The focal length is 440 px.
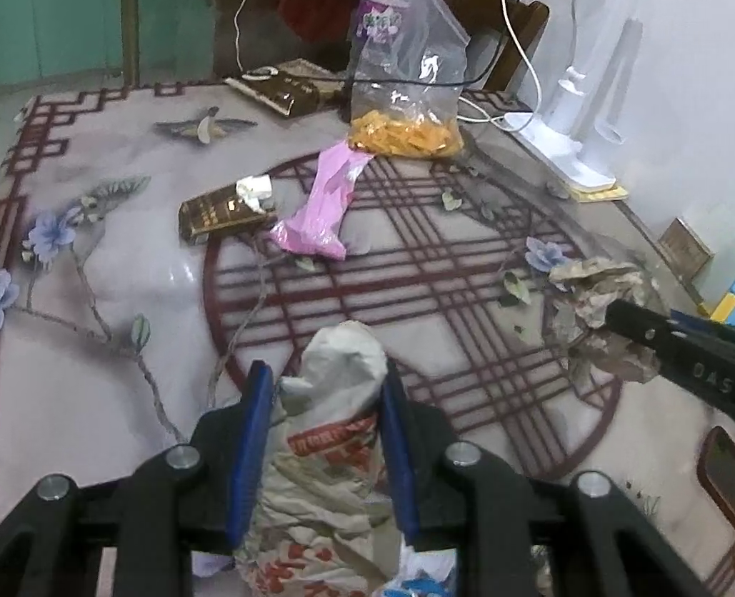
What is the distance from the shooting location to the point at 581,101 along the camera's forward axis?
0.622m

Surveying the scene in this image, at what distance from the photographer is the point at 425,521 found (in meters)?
0.068

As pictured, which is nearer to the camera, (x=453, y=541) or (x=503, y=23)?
(x=453, y=541)

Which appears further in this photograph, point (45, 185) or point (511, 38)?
point (511, 38)

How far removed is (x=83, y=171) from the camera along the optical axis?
0.393m

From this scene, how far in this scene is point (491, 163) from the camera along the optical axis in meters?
0.587

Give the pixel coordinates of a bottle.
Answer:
(381,18)

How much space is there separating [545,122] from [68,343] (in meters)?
0.757

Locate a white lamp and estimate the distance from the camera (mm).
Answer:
(565, 106), 636 mm

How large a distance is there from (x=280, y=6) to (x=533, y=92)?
24.20 inches

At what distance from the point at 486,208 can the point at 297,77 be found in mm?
315

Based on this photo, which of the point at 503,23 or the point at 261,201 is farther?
the point at 503,23

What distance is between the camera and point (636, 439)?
1.143 ft

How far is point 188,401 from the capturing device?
0.282 meters

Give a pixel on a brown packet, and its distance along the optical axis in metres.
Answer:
[220, 217], 0.367 metres

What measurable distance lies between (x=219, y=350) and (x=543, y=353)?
0.284 meters

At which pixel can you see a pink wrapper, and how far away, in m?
(321, 206), 0.380 m

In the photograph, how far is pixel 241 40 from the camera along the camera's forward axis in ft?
3.092

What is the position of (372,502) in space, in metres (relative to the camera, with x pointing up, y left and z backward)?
(-0.054, -0.002, -0.108)

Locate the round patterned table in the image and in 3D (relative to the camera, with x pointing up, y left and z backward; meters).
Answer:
(77,314), at (-0.017, 0.229, -0.295)

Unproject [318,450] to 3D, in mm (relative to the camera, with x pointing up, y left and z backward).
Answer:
(-41, 12, -111)

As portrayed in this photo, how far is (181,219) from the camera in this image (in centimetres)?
36.7
